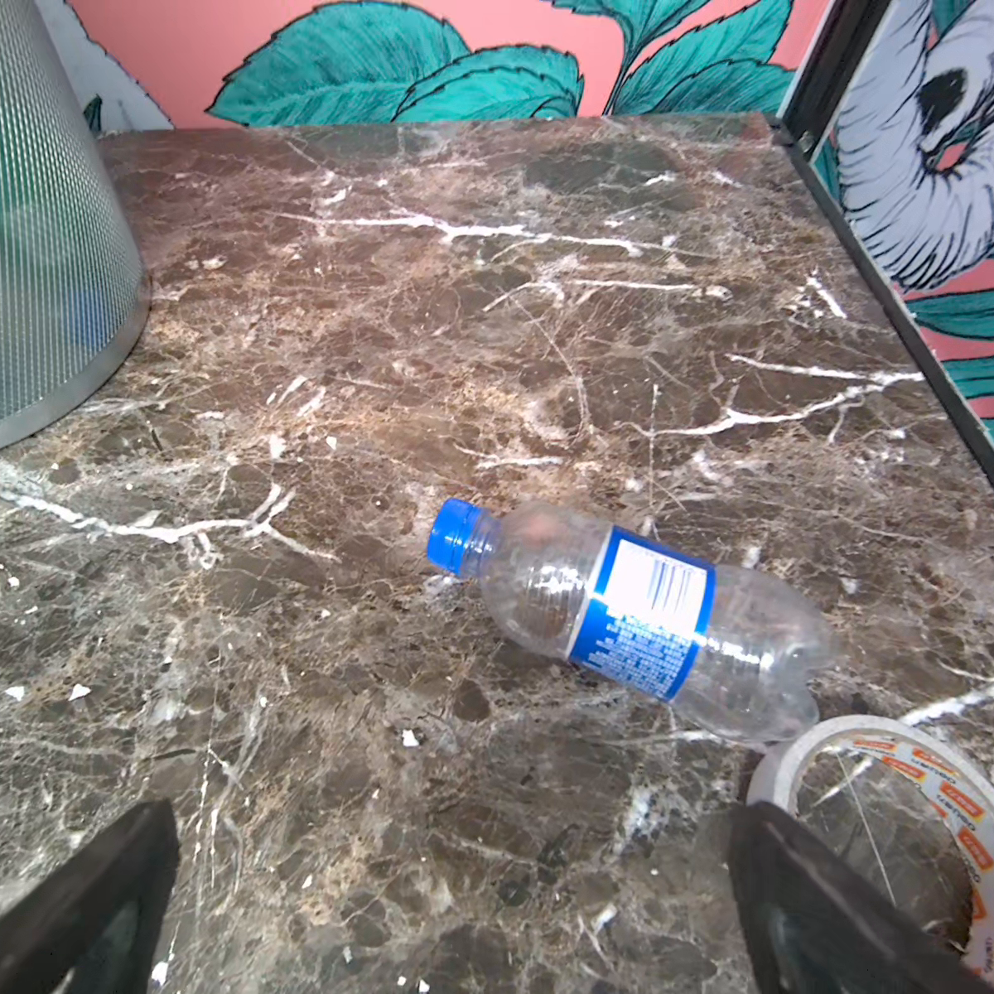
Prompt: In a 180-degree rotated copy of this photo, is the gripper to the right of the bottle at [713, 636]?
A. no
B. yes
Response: B. yes

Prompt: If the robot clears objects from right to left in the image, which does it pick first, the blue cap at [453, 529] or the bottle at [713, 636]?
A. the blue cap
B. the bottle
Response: B. the bottle

